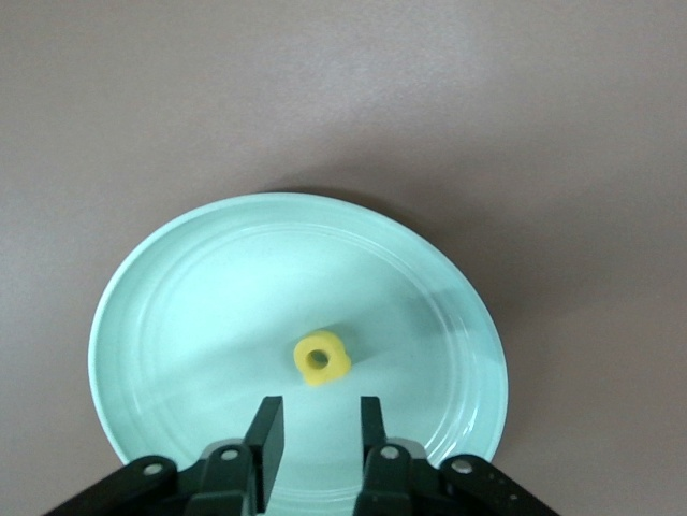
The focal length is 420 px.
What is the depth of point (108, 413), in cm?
20.6
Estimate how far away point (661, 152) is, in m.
0.18
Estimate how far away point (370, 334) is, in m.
0.20
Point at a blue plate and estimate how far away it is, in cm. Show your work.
Location: (204, 314)
Endpoints: (89, 354), (502, 354)
Apparent size = 502 - 89 = 413 px
True size ≈ 19.0 cm
Depth = focal length · true size / apparent size = 420 · 19.0 / 413 = 19.3 cm
